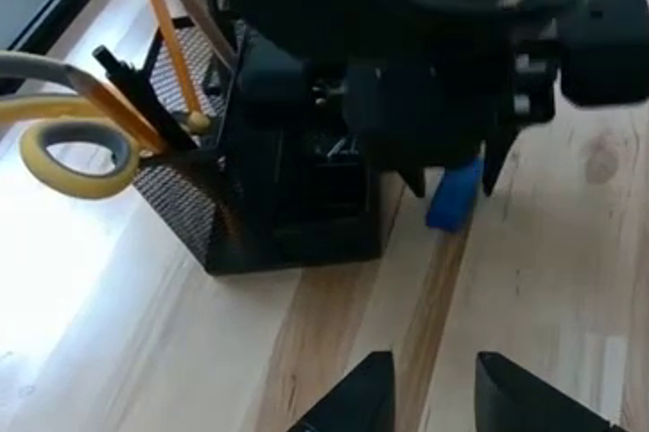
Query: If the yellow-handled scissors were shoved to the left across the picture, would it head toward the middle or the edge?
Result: The edge
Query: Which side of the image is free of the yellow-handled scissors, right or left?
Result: Right
